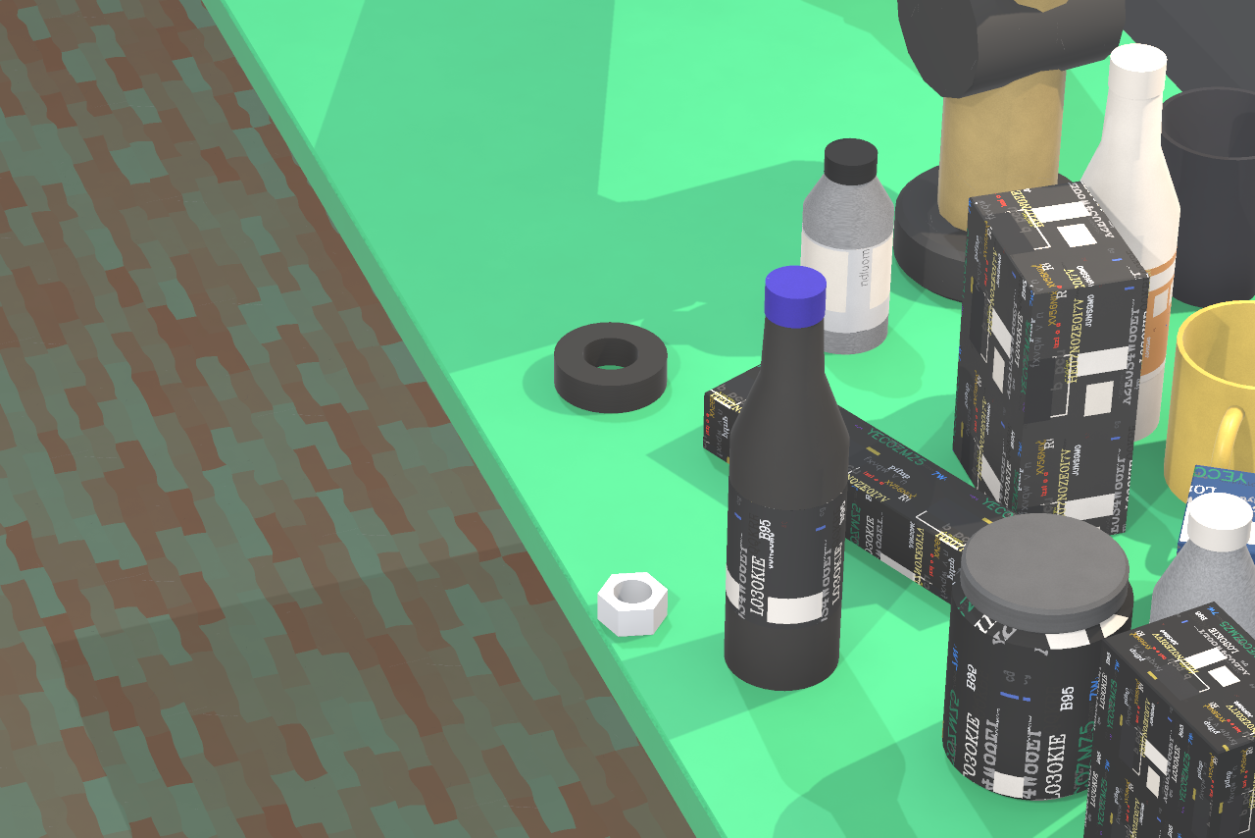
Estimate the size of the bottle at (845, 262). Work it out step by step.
Actual span ≈ 12.7 cm
Endpoints: (841, 354), (851, 138)
Span in pixels = √((851 − 841)² + (354 − 138)²) = 216 px
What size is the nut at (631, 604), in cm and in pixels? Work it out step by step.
Actual span ≈ 3.6 cm
Endpoints: (597, 604), (667, 604)
Span in pixels = 667 − 597 = 70 px
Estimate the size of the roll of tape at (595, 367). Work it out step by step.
Actual span ≈ 6.4 cm
Endpoints: (554, 367), (667, 367)
Span in pixels = 667 − 554 = 113 px
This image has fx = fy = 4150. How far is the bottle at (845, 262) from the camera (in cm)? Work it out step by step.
Distance from the camera = focal length × actual span / span in pixels = 4150 × 12.7 / 216 = 244.0 cm
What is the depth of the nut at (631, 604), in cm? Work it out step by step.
Distance from the camera = focal length × actual span / span in pixels = 4150 × 3.6 / 70 = 213.4 cm
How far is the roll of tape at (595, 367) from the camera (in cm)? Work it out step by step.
Distance from the camera = focal length × actual span / span in pixels = 4150 × 6.4 / 113 = 235.0 cm
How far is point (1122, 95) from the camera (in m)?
2.20
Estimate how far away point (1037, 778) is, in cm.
204.6
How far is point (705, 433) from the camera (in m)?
2.30
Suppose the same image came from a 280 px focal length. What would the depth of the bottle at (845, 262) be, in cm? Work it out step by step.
Distance from the camera = focal length × actual span / span in pixels = 280 × 12.7 / 216 = 16.5 cm
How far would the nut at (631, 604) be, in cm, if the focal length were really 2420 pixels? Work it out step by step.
Distance from the camera = focal length × actual span / span in pixels = 2420 × 3.6 / 70 = 124.5 cm
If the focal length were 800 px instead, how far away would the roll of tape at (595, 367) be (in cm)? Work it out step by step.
Distance from the camera = focal length × actual span / span in pixels = 800 × 6.4 / 113 = 45.3 cm
